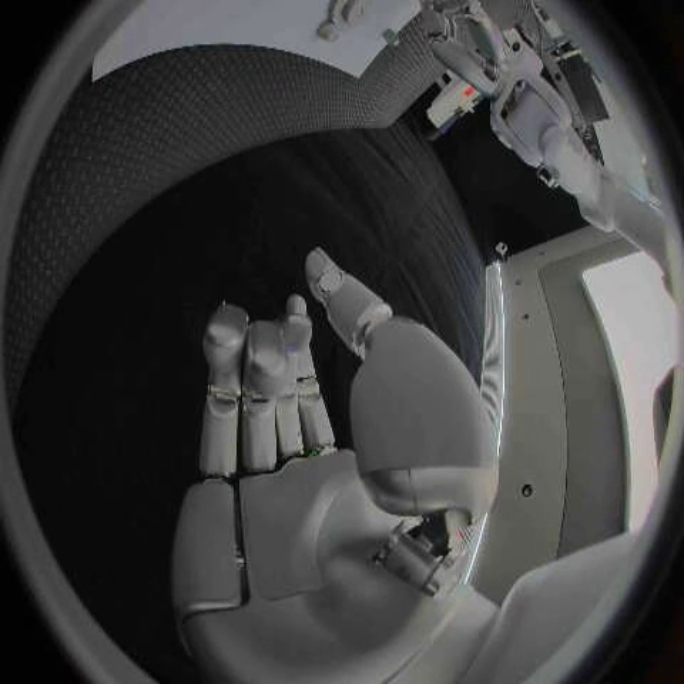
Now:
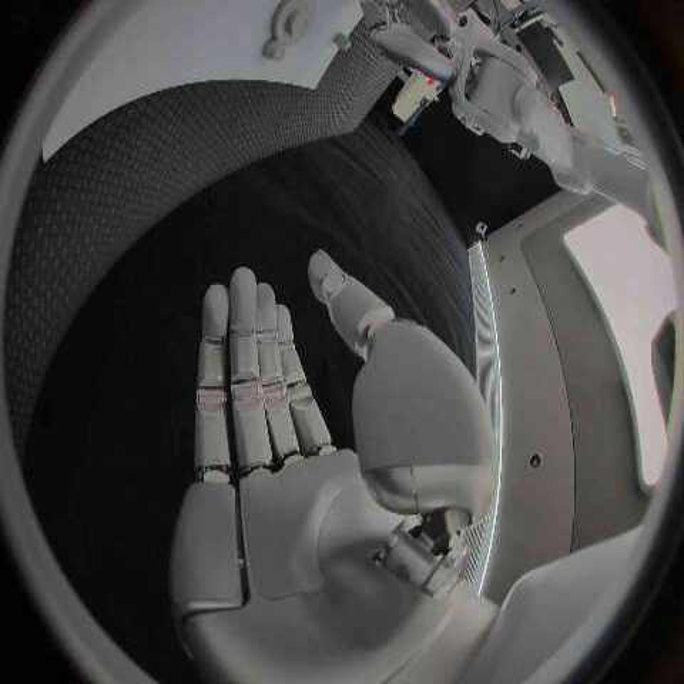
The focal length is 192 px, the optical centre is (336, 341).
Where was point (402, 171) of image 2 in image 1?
[430, 177]
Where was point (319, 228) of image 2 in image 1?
[344, 218]
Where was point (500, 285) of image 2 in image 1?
[514, 309]
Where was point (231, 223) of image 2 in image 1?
[258, 196]
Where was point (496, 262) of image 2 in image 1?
[513, 285]
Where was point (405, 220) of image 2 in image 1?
[428, 225]
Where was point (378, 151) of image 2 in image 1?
[408, 153]
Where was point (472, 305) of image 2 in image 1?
[484, 323]
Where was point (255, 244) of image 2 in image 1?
[280, 221]
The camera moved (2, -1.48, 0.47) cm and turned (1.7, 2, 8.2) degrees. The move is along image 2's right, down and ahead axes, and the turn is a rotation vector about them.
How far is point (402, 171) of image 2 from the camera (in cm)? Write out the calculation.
In image 1: (430, 177)
Lens distortion: too large to triangulate
Depth ≈ 152.2 cm
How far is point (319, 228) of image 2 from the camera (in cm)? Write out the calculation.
In image 1: (344, 218)
Lens distortion: too large to triangulate
Depth ≈ 83.0 cm
